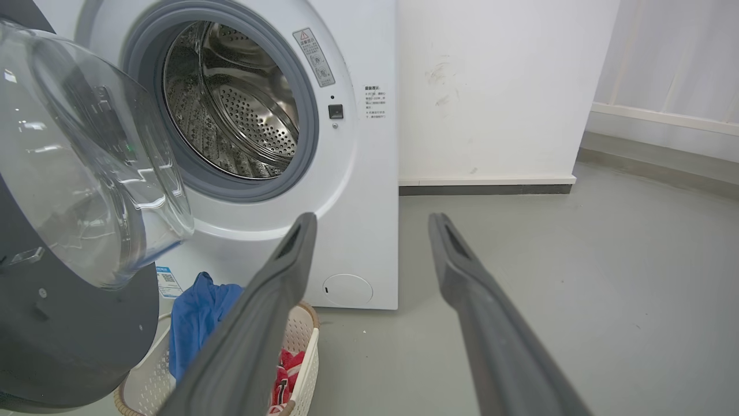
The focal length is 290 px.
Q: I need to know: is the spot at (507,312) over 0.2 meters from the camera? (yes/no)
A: no
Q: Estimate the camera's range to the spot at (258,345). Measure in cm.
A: about 6.6 centimeters
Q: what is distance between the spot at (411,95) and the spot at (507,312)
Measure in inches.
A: about 39.3 inches
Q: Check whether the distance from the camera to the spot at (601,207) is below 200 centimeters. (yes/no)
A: yes
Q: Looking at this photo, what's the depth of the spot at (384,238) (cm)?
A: about 55.8 centimeters
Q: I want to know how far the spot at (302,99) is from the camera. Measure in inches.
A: about 17.6 inches
